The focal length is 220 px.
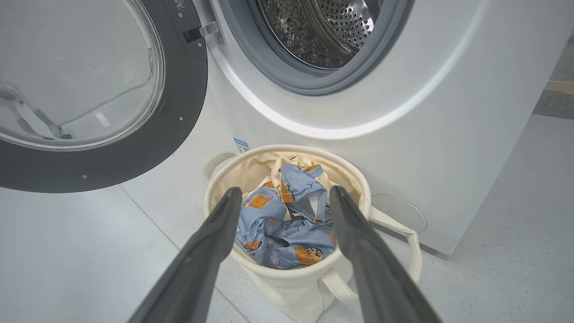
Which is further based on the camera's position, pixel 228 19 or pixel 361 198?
pixel 228 19

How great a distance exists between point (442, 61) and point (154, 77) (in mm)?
450

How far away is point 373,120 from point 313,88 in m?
0.121

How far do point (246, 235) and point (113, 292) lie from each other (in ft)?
1.573

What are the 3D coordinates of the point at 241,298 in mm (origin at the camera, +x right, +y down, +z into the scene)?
(-93, 292, 459)

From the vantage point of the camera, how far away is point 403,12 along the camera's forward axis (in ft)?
0.784

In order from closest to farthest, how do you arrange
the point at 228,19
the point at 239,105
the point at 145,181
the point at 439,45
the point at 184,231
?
the point at 439,45, the point at 228,19, the point at 239,105, the point at 184,231, the point at 145,181

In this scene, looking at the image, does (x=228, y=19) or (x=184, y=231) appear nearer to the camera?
(x=228, y=19)

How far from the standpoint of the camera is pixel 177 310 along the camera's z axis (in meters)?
0.054

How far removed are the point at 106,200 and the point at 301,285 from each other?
0.887 metres

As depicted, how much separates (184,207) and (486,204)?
82.3 centimetres

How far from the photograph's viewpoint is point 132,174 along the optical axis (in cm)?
45.2

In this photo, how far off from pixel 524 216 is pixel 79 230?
1.264 m

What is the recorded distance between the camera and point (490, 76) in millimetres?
209

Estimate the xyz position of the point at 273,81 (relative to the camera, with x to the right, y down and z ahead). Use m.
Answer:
(-0.024, -0.157, 0.443)

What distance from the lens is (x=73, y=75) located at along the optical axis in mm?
336

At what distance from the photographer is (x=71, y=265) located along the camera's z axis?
0.618 m

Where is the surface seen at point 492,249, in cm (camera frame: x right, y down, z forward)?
(41.5, 18.1, 42.0)

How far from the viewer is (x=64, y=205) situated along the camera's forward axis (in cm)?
85.7

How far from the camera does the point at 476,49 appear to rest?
0.204 meters

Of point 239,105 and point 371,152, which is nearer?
point 371,152

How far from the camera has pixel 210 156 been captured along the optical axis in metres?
0.908

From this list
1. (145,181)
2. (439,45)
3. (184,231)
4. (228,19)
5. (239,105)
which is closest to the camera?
(439,45)
